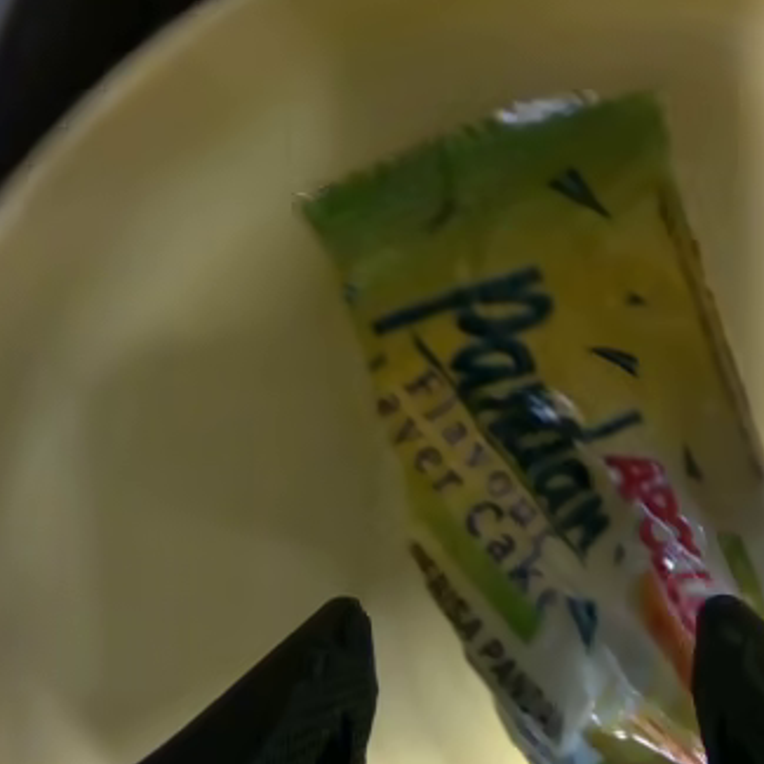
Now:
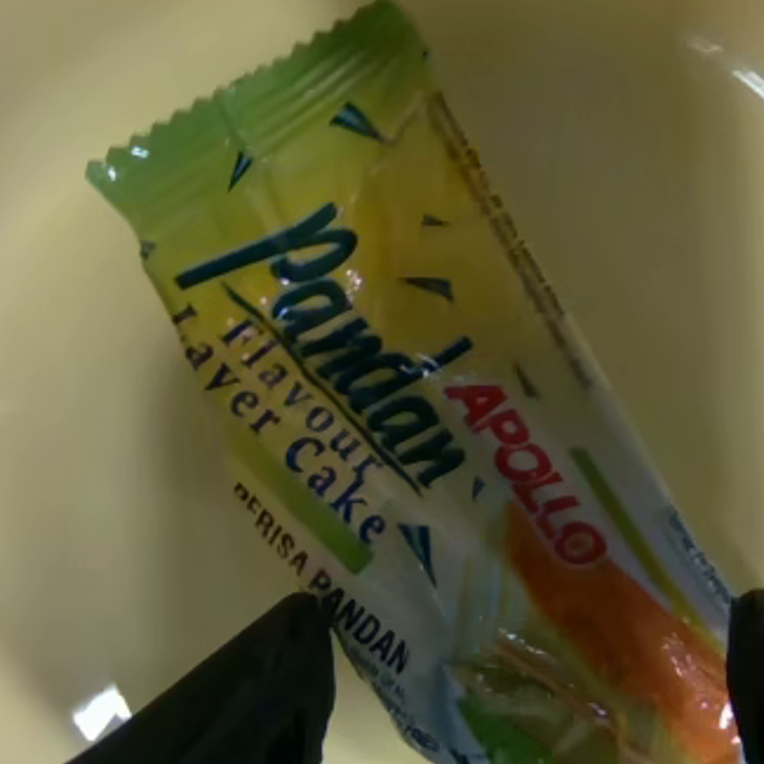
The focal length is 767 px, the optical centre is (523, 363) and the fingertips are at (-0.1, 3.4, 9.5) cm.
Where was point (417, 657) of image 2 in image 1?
[570, 727]
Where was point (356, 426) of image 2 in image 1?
[529, 492]
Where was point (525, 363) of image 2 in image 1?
[694, 445]
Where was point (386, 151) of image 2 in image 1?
[603, 224]
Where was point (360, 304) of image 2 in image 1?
[544, 368]
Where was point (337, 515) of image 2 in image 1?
[513, 585]
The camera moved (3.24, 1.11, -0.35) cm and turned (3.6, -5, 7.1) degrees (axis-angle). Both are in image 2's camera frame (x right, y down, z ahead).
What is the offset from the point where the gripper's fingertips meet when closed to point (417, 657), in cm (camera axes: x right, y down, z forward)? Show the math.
Match in image 1: (570, 727)
Lens distortion: small
With the camera's turn undone = (570, 727) rotated by (-3.6, 5, -7.1) degrees = (690, 779)
Shift in x = 690 − 417 = 273 px
Pixels from centre = 690 − 523 = 167 px
Depth = (focal length × move right − pixels from centre × move ahead) ÷ shift = (767 × 3.24 − 167 × (-0.35)) ÷ 273 = (2485.08 − (-58.45)) ÷ 273 = 2543.53 ÷ 273 = 9.3 cm
Right of the camera = (x − centre x) × depth ÷ focal length = (417 − 523) × 9.3 ÷ 767 = -1.3 cm
Down from the camera = (y − centre y) × depth ÷ focal length = (657 − 363) × 9.3 ÷ 767 = 3.6 cm
From the fingertips = (right, down, depth) − fingertips = (-1.3, 3.6, 9.3) − (-0.1, 3.4, 9.5) = (-1.2, 0.2, -0.2) cm
Would the fingertips close on that exact spot? yes
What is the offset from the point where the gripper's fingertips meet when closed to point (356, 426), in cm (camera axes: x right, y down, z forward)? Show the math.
Match in image 1: (529, 492)
Lens distortion: small
With the camera's turn undone = (529, 492) rotated by (-3.6, 5, -7.1) degrees = (616, 537)
Shift in x = 616 − 356 = 260 px
Pixels from centre = 616 − 523 = 93 px
Depth = (focal length × move right − pixels from centre × move ahead) ÷ shift = (767 × 3.24 − 93 × (-0.35)) ÷ 260 = (2485.08 − (-32.55)) ÷ 260 = 2517.63 ÷ 260 = 9.7 cm
Right of the camera = (x − centre x) × depth ÷ focal length = (356 − 523) × 9.7 ÷ 767 = -2.1 cm
Down from the camera = (y − centre y) × depth ÷ focal length = (426 − 363) × 9.7 ÷ 767 = 0.8 cm
From the fingertips = (right, down, depth) − fingertips = (-2.1, 0.8, 9.7) − (-0.1, 3.4, 9.5) = (-2.0, -2.6, 0.2) cm
Would the fingertips close on that exact spot? no
